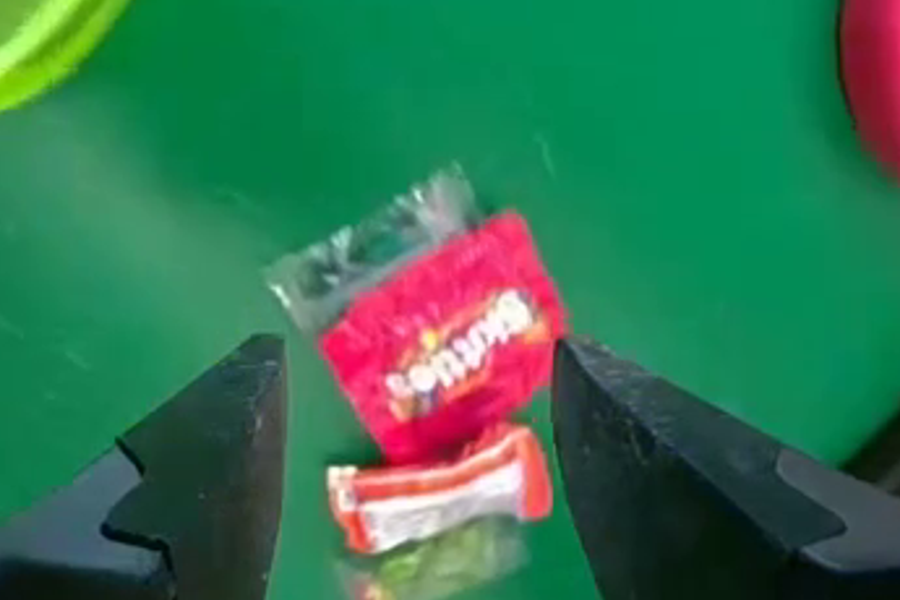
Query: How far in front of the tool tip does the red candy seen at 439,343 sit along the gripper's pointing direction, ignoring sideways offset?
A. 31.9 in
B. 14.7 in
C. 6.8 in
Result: C
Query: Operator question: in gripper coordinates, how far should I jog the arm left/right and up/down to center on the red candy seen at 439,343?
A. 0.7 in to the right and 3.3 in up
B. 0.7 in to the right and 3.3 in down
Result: B
